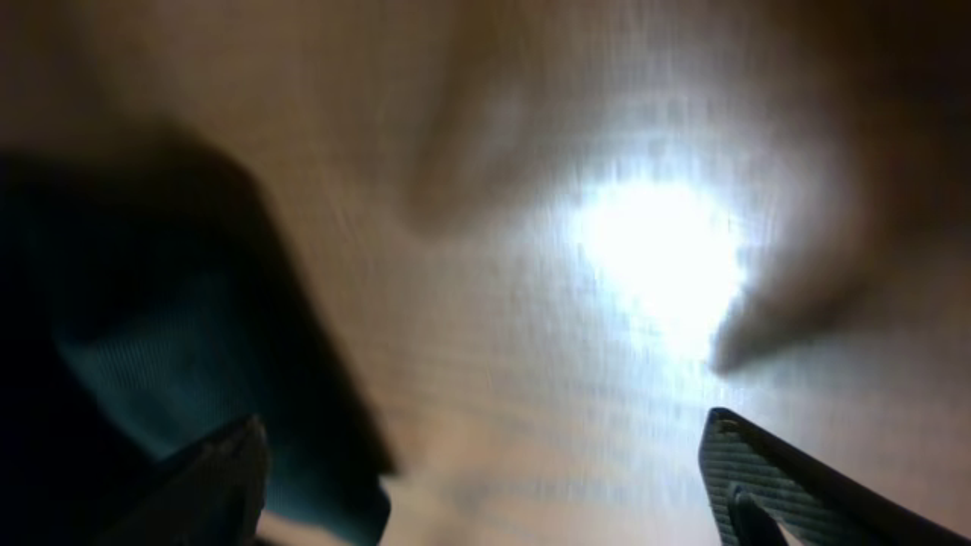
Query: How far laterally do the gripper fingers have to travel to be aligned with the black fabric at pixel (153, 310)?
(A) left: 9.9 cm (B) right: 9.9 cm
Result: A
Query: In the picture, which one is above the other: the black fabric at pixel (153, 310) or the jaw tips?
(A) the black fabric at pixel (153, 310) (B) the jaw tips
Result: A
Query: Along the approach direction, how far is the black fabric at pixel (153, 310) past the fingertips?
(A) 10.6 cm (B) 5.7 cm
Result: B
